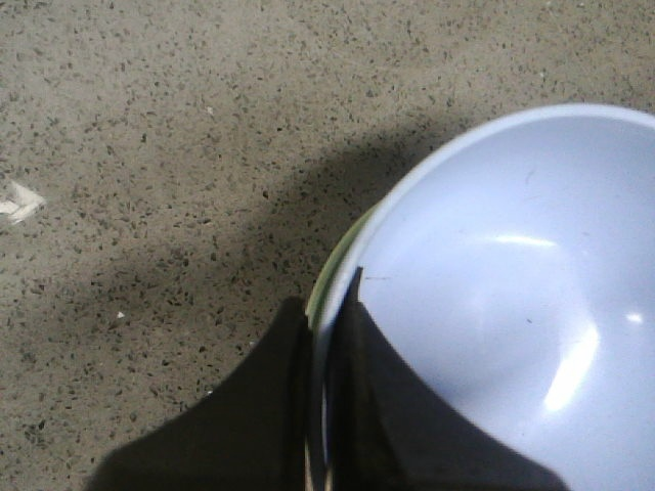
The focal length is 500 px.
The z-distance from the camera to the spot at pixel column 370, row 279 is 15.4 cm.
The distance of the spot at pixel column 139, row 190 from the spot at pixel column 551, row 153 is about 14.8 cm.
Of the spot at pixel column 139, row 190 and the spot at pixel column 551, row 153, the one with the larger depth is the spot at pixel column 139, row 190.
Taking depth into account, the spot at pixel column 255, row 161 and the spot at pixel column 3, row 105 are 9.7 cm apart.
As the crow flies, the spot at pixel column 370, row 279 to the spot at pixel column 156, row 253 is 8.9 cm.
